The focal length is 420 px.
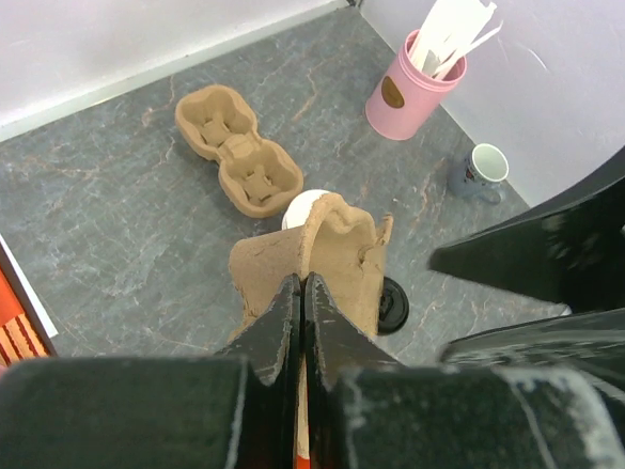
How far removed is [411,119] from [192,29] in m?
0.39

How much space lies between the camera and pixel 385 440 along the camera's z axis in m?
0.03

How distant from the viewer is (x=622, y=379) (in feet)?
0.47

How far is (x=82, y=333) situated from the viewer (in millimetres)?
507

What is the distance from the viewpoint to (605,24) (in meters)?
0.59

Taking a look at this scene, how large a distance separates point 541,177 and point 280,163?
0.51 meters

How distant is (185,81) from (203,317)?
38.4cm

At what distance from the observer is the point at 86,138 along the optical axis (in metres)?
0.59

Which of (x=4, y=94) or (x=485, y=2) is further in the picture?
(x=485, y=2)

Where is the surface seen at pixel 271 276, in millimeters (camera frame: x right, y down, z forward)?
(-17, 17, 176)

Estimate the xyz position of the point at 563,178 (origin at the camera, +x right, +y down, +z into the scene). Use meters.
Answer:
(0.454, -0.101, 0.755)

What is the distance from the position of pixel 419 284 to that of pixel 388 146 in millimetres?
251

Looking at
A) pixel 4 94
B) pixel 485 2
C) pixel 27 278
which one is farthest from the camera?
pixel 485 2

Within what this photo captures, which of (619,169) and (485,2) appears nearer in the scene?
(619,169)

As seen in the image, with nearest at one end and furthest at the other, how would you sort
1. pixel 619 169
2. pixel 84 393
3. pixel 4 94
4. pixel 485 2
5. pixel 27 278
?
pixel 84 393 < pixel 619 169 < pixel 27 278 < pixel 4 94 < pixel 485 2

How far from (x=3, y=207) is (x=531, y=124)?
0.84m

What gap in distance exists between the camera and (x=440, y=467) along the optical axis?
0.03 metres

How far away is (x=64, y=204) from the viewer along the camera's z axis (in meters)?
0.55

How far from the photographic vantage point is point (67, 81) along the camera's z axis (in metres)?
0.59

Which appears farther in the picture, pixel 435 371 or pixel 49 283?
pixel 49 283

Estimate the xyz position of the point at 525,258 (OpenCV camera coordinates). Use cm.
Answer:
(10.7, 1.2, 21.0)

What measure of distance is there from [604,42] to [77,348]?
82.9 centimetres

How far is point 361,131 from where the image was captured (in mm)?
739
